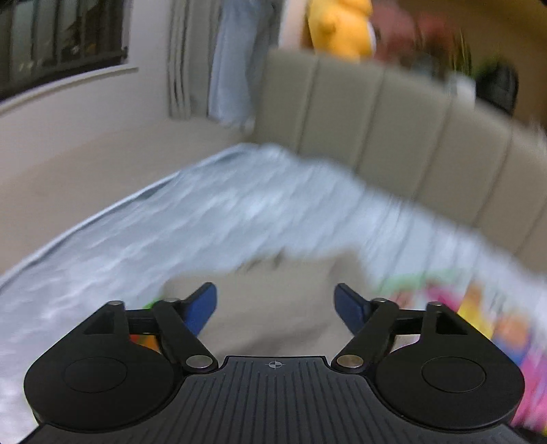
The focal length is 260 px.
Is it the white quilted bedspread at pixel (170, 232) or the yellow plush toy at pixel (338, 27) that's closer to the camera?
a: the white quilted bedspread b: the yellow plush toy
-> a
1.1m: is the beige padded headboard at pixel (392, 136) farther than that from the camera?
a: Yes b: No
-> b
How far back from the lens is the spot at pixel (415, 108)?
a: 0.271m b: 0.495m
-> b
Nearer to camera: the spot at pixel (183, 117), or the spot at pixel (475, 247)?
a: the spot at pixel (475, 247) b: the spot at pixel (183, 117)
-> a
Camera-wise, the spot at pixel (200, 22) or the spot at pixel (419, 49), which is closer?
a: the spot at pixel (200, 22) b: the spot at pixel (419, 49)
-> b
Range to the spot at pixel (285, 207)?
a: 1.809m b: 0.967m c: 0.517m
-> c
